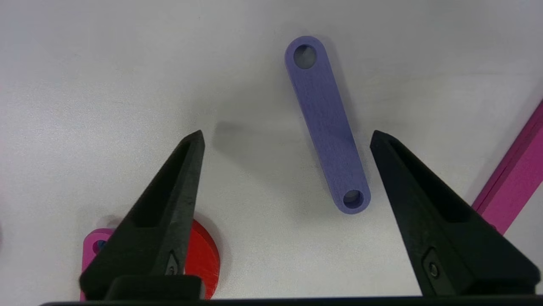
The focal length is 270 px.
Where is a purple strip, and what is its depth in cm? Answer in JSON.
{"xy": [326, 128], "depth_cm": 12.6}
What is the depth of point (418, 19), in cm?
12.1
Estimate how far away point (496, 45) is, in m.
0.12
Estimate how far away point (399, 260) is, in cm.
15.2
